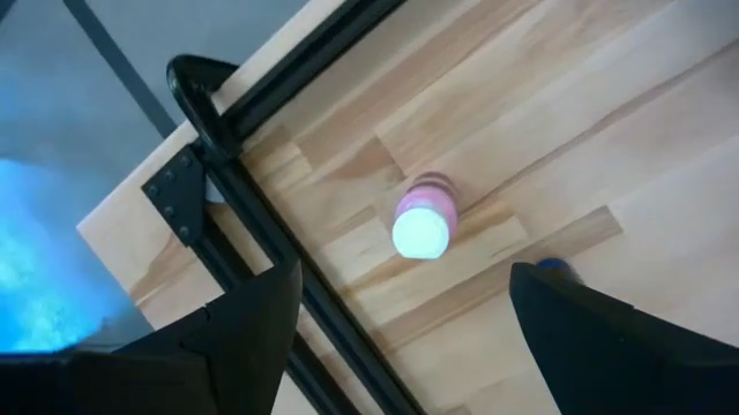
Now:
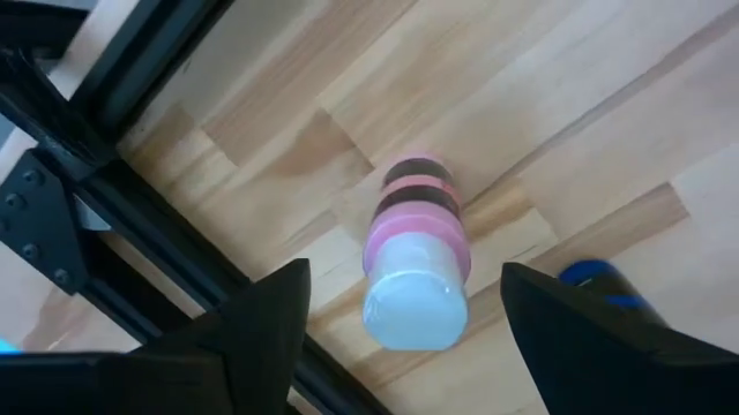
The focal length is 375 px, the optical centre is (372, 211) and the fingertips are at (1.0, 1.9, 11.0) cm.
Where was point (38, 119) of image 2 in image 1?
[203, 122]
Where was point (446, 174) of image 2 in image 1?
[453, 185]
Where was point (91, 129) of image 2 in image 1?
[230, 134]
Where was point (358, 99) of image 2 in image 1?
[401, 131]
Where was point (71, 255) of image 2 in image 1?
[194, 217]
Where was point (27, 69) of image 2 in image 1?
[202, 95]
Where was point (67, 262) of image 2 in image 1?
[190, 222]
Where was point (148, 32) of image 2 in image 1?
[279, 81]
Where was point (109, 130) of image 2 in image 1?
[238, 137]
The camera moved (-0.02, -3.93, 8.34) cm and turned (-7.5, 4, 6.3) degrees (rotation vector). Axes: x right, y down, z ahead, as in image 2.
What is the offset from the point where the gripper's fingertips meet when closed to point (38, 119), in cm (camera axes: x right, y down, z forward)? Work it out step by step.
Same point in image 1: (203, 122)
Lens distortion: small
Without the rotation = (203, 122) rotated by (7.5, -4, -6.3) degrees = (151, 86)
Shift in x = 151 − 38 = 113 px
Pixels from centre = 151 − 372 = -221 px
Depth = (focal length × move right − pixels from centre × move ahead) / shift = (375 × (-0.02) − (-221) × 8.34) / 113 = (-7.5 − (-1843.14)) / 113 = 1835.64 / 113 = 16.2 cm
Right of the camera ≈ -14.6 cm
Down from the camera ≈ -4.0 cm
Offset = (right, down, depth) − fingertips = (-14.6, -4.0, 16.2) − (1.0, 1.9, 11.0) = (-15.6, -5.9, 5.2) cm
Between the fingers? no
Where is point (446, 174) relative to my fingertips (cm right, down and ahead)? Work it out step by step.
Same point in image 1: (453, 185)
Lens distortion: small
Without the rotation = (453, 185) rotated by (7.5, -4, -6.3) degrees = (421, 128)
Shift in y = 128 − 174 = -46 px
Pixels from centre = 128 − 211 = -83 px
Depth = (focal length × move down − pixels from centre × move ahead) / shift = (375 × (-3.93) − (-83) × 8.34) / (-46) = (-1473.75 − (-692.22)) / (-46) = -781.53 / (-46) = 17.0 cm
Right of the camera = (x − centre x) × depth / focal length = (446 − 372) × 17.0 / 375 = 3.4 cm
Down from the camera = (y − centre y) × depth / focal length = (174 − 211) × 17.0 / 375 = -1.7 cm
Offset = (right, down, depth) − fingertips = (3.4, -1.7, 17.0) − (1.0, 1.9, 11.0) = (2.4, -3.6, 6.0) cm
Between the fingers? no
